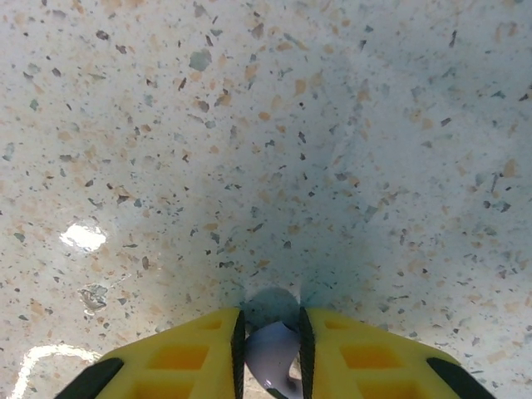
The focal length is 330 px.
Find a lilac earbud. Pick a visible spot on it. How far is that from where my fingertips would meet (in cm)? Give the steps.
Where the fingertips would meet: at (272, 323), depth: about 9.3 cm
Lilac earbud: at (272, 347), depth: about 8.6 cm
Ahead = object depth - fingertip depth = 8.6 - 9.3 = -0.7 cm
Right of the fingertips: about 0.0 cm
Down from the fingertips: about 0.4 cm
Distance = sqrt(ahead^2 + right^2 + down^2) = sqrt((-0.7)^2 + 0.0^2 + 0.4^2) = 0.8 cm
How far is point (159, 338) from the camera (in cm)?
7.1
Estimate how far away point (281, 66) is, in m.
0.073
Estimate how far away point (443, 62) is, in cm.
7.1
